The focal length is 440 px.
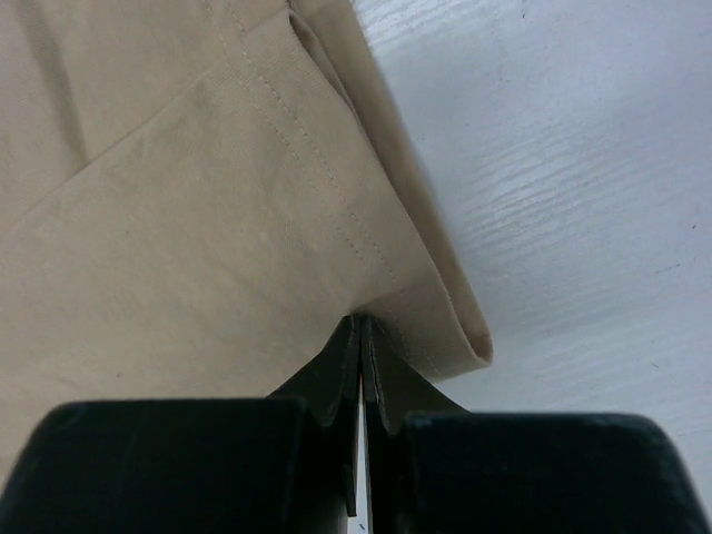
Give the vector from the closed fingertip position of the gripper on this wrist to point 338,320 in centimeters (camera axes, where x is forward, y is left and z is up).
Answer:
(0.1, 0.8, 0.2)

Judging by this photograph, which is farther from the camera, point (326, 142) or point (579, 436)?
point (326, 142)

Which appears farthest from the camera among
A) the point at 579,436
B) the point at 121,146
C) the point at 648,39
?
the point at 121,146

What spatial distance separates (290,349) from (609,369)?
11.2 centimetres

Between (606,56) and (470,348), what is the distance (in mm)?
94

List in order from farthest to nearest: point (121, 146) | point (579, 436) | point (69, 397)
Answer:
point (69, 397) > point (121, 146) > point (579, 436)

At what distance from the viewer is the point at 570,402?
156 millimetres

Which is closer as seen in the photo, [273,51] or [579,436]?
[579,436]

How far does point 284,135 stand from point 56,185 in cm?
8.2

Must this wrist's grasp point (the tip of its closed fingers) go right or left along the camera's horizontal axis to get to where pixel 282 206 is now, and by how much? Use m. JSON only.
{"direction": "left", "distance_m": 0.024}

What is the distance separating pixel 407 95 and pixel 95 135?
0.10 meters

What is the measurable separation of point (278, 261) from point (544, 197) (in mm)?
85

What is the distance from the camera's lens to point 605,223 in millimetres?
130

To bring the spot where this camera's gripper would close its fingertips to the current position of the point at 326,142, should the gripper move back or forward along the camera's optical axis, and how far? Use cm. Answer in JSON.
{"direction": "back", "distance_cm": 2.3}

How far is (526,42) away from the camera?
0.11 metres

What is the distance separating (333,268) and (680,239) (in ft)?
0.34

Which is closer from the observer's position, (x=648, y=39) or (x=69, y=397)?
(x=648, y=39)

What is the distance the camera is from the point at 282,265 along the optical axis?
143 mm

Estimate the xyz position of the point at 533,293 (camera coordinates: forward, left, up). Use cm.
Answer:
(14.1, -5.4, -0.6)

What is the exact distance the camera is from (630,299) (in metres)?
0.14

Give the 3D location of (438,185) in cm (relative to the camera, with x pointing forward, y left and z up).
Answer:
(13.1, -2.2, 2.7)

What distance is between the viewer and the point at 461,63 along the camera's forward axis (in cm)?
11.7

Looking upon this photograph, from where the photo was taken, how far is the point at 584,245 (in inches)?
5.24

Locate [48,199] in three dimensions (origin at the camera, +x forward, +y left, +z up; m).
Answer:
(0.147, 0.108, 0.025)

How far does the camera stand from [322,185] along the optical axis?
0.13 metres

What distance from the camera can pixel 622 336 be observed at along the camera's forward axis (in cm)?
14.3

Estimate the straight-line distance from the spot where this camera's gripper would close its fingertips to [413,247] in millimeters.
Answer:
34
